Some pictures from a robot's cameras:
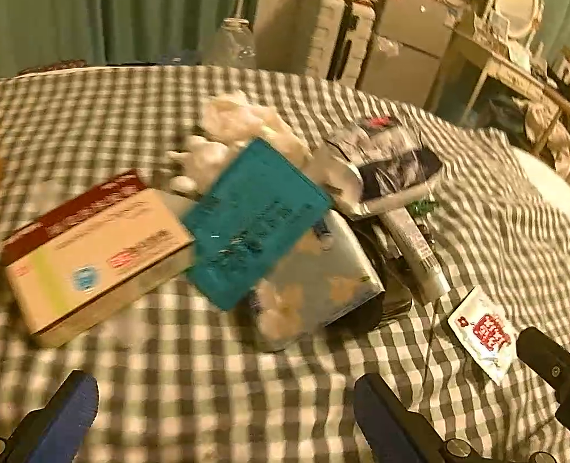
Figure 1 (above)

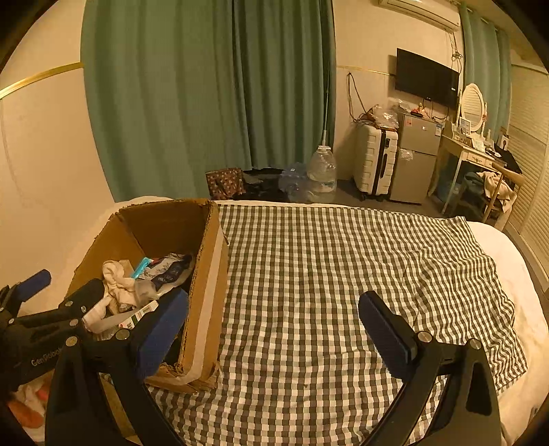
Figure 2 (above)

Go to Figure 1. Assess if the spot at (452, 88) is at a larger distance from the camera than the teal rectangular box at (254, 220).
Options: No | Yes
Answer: Yes
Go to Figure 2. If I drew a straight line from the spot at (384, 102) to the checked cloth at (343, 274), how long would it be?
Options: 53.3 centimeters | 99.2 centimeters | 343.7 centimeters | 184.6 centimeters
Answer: 184.6 centimeters
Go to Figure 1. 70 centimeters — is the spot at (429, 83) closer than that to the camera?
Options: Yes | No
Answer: No
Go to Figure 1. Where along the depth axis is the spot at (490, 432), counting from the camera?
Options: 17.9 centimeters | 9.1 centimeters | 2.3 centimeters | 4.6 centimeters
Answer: 17.9 centimeters
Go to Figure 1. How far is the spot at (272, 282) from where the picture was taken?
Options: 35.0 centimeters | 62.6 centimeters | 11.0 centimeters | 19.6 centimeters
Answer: 19.6 centimeters
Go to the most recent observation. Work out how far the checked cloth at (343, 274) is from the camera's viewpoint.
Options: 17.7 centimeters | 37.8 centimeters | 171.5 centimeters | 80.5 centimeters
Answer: 37.8 centimeters
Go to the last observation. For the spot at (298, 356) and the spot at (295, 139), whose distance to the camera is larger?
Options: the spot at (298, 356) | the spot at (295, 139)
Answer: the spot at (295, 139)
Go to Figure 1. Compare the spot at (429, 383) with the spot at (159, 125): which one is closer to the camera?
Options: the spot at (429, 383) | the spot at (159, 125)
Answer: the spot at (429, 383)
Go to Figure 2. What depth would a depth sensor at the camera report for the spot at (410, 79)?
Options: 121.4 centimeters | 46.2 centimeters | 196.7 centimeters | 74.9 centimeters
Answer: 121.4 centimeters
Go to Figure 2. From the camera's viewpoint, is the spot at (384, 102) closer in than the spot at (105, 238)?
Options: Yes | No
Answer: No
